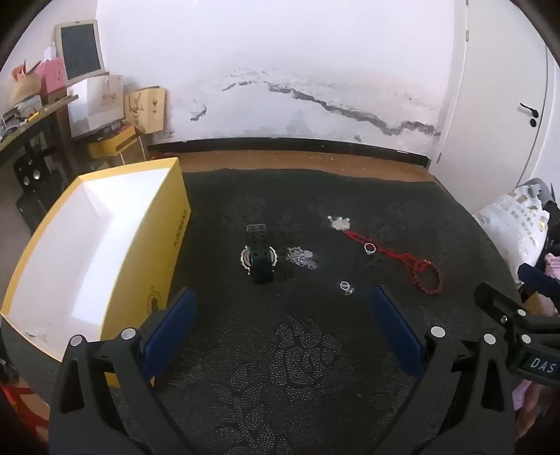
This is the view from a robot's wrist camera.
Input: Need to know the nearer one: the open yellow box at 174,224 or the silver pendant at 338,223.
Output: The open yellow box
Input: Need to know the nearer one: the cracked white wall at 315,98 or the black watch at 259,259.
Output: The black watch
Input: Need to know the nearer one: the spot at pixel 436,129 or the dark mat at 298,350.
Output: The dark mat at 298,350
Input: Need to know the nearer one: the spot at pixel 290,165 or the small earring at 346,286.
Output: The small earring at 346,286
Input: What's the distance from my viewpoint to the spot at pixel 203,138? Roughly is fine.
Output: 149 cm
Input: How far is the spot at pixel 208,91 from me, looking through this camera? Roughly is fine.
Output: 124 cm
